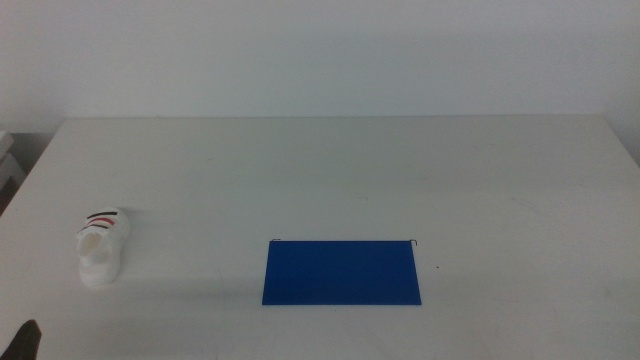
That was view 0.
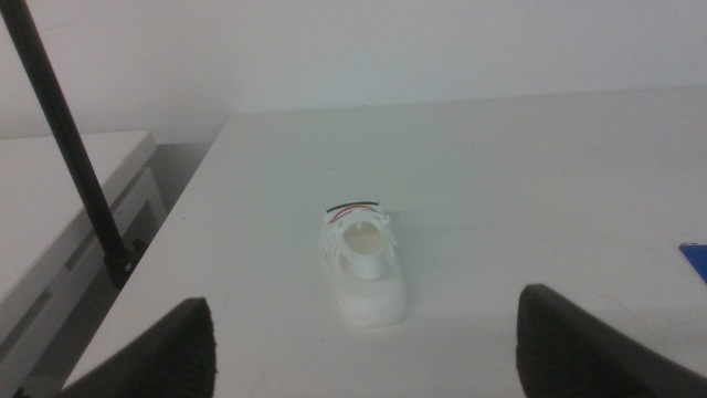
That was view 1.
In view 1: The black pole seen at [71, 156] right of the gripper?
No.
